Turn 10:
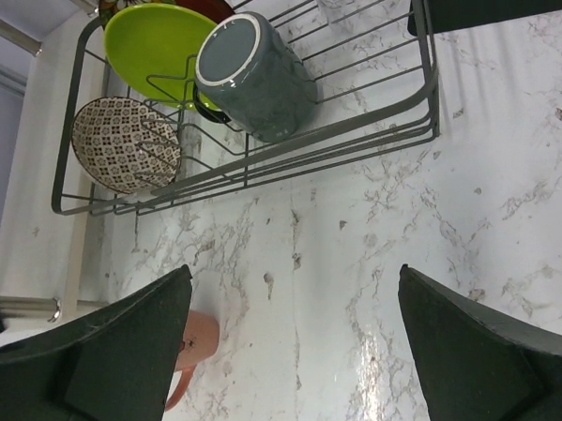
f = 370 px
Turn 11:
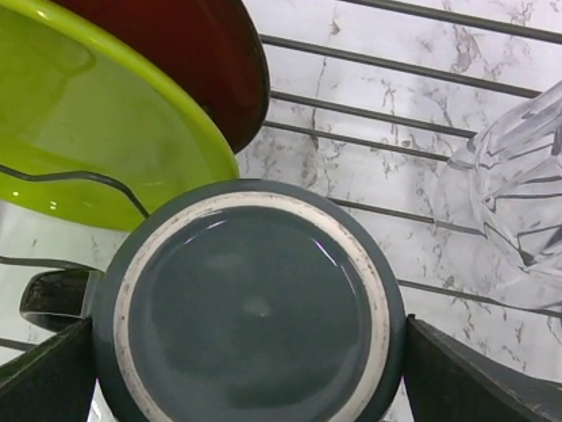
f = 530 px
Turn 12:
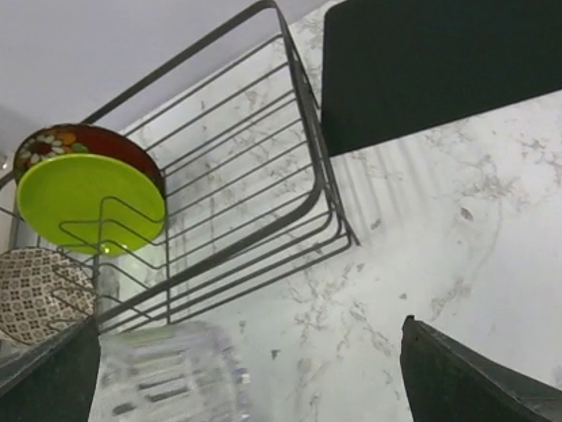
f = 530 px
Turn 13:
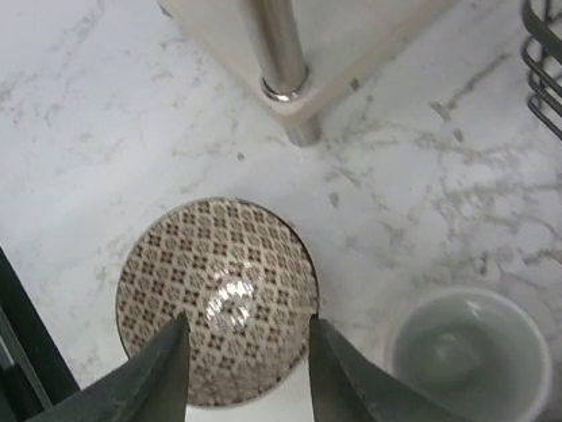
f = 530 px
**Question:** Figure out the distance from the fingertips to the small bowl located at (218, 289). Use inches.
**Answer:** Estimated at 6.2 in.

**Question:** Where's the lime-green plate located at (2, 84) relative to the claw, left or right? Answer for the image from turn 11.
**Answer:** Left, no doubt.

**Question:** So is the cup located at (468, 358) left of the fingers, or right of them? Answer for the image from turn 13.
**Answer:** Right, no doubt.

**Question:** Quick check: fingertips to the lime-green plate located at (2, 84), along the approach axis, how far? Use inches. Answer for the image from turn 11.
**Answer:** Around 2.0 in to go.

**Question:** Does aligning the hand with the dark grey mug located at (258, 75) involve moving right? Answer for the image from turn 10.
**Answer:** no

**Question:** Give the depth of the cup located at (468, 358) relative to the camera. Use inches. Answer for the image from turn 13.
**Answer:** Roughly 12.1 in from the viewpoint.

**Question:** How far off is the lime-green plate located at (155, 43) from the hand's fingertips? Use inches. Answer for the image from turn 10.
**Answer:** Roughly 13.3 in.

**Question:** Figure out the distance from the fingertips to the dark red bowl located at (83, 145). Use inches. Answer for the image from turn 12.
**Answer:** Distance is 16.5 in.

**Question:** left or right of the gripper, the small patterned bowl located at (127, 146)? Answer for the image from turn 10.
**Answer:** Left!

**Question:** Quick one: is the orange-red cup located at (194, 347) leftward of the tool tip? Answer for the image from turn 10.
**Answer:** yes

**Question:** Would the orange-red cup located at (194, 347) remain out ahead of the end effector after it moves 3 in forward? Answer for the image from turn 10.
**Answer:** no

